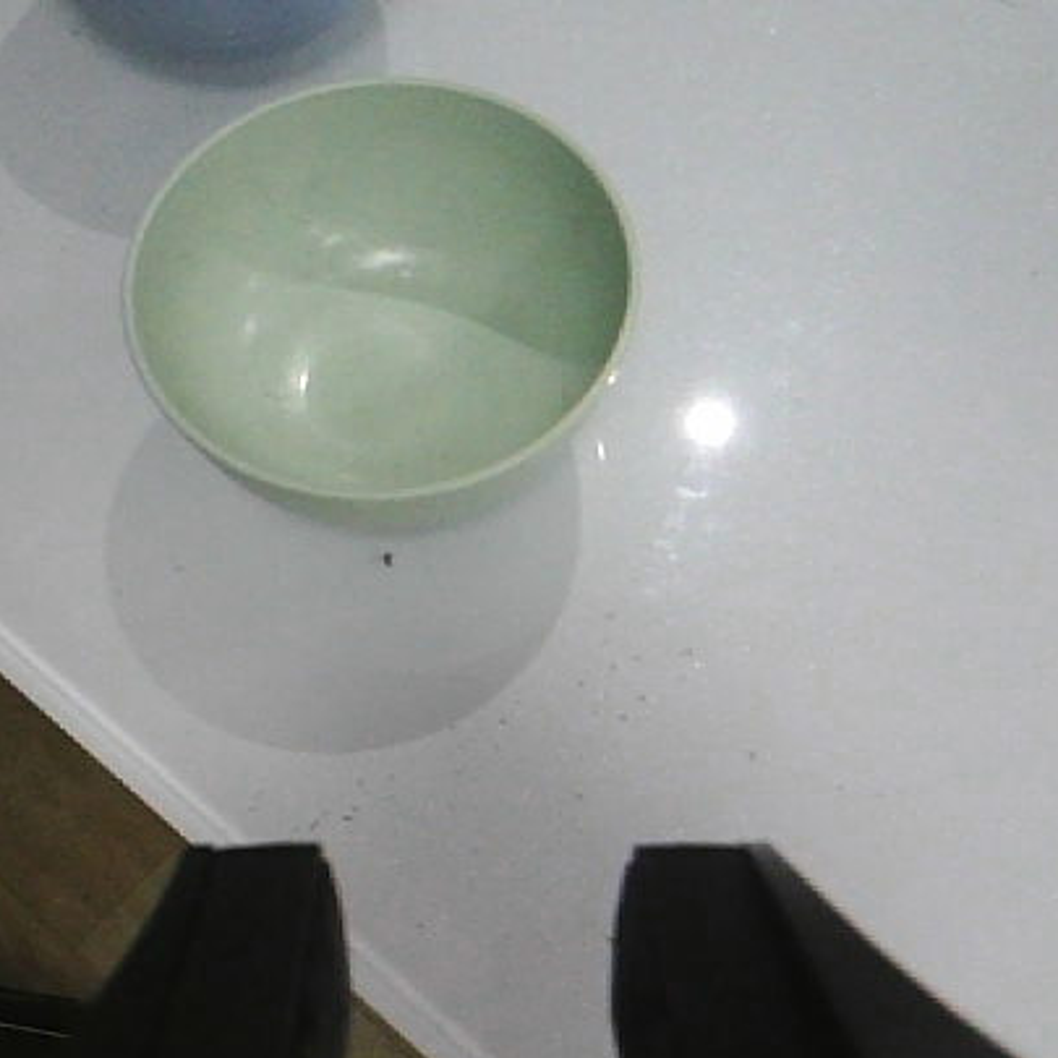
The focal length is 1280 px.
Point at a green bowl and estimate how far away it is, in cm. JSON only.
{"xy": [380, 275], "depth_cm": 40.4}
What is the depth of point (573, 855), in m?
0.33
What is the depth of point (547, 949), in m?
0.32
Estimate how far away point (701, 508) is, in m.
0.37
